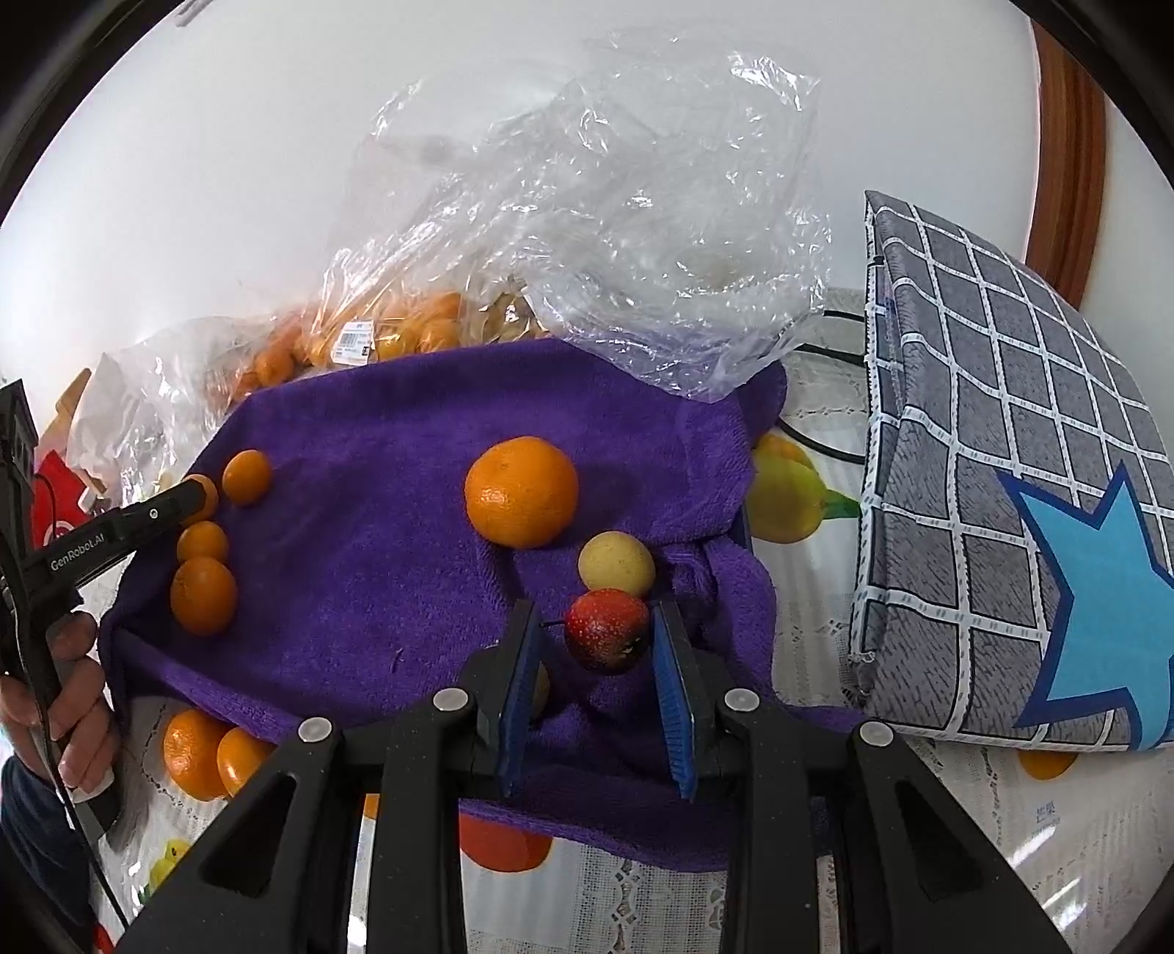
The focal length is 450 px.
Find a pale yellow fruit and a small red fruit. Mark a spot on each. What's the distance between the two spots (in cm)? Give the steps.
Pale yellow fruit: pixel (613, 561), depth ≈ 14.4 cm
Small red fruit: pixel (605, 627), depth ≈ 10.9 cm
Gap in the image plane ≈ 1.2 cm
Depth gap = 14.4 - 10.9 = 3.5 cm
Total distance = √(gap in the image plane² + depth gap²) = √(1.2² + 3.5²) = 3.7 cm
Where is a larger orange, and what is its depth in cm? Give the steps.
Location: (523, 485)
Edges: (464, 492), (577, 492)
Size in pixels = 577 - 464 = 113 px
Actual size ≈ 4.2 cm
Distance = focal length × actual size / size in pixels = 450 × 4.2 / 113 = 16.7 cm
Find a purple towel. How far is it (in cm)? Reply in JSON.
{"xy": [368, 584], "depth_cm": 17.2}
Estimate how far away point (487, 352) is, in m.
0.232
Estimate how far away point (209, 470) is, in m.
0.225
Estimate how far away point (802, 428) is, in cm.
20.7
